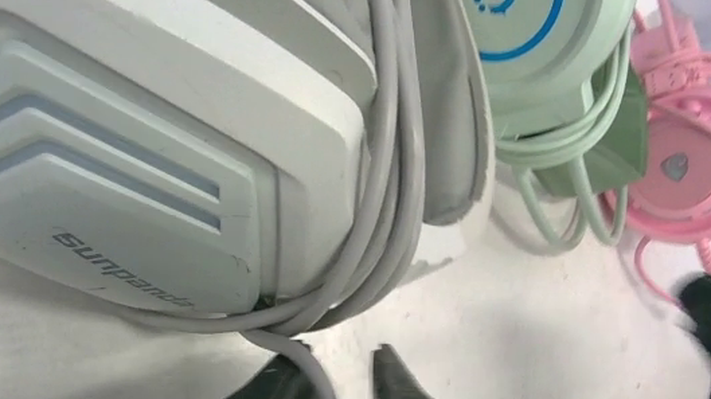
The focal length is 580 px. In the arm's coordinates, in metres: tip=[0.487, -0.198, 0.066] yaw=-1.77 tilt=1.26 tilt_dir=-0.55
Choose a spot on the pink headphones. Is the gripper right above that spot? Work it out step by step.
Pink headphones: pixel (696, 159)
Spot straight below the gripper: (227, 363)
Offset right in the picture ≈ 0.284 m
Offset up in the picture ≈ 0.142 m
Picture right, in the arm's axes = (cos(yaw), sin(yaw)) = (cos(-1.77), sin(-1.77)) = (-0.198, -0.980)
Picture up, in the arm's axes = (-sin(yaw), cos(yaw)) = (0.980, -0.198)
Move = offset right × picture right + offset up × picture up = 0.284 × (-0.198, -0.980) + 0.142 × (0.980, -0.198) = (0.083, -0.306) m
Target = tip + move = (0.487, -0.198) + (0.083, -0.306) = (0.570, -0.504) m
Distance to move = √(0.083² + (-0.306)²) = 0.317 m
Lined up (within 0.02 m)? 0.317 ≥ 0.02, so no
